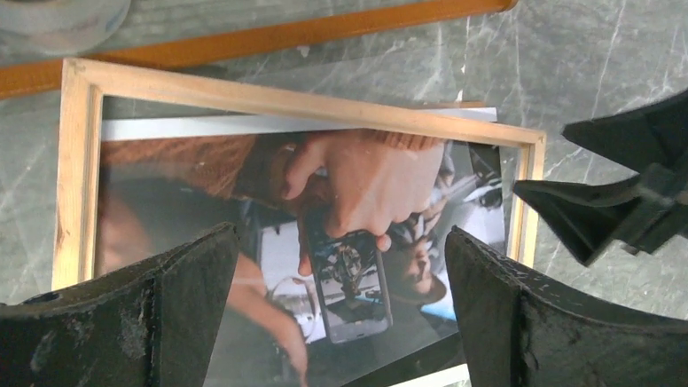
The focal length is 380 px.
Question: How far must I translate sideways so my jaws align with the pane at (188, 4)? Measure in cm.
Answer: Probably 13.9 cm to the left.

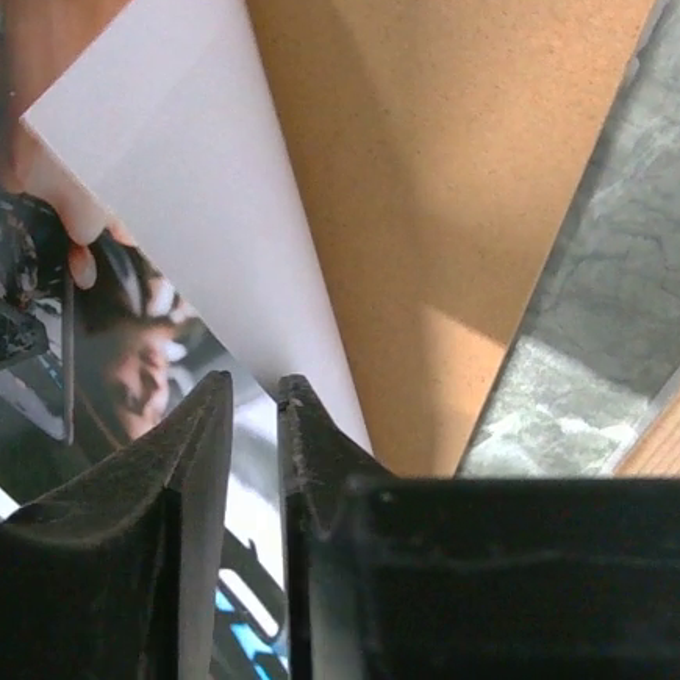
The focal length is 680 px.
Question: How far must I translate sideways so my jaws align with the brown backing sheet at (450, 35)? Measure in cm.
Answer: Probably 4.4 cm to the right.

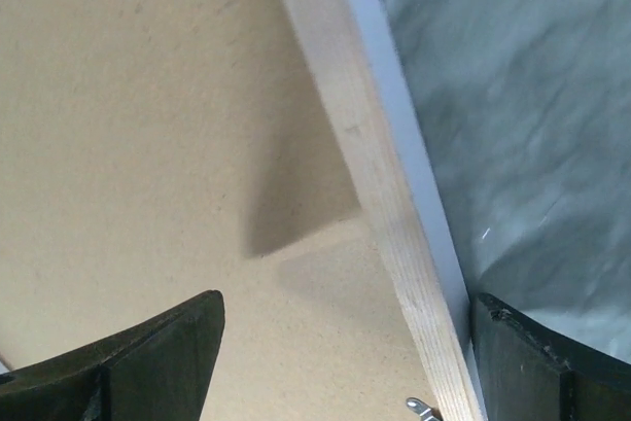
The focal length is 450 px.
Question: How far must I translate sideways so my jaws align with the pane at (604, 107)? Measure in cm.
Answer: Probably 6.4 cm to the right.

